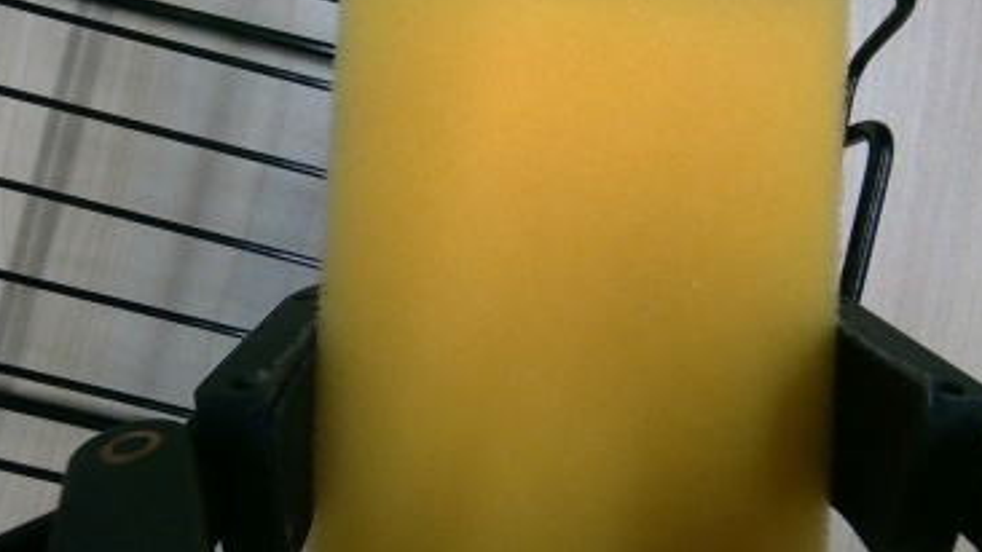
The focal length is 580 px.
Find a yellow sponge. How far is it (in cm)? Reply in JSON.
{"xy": [583, 245], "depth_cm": 6.9}
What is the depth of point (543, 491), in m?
0.071
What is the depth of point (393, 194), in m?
0.069
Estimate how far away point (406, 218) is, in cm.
6.9
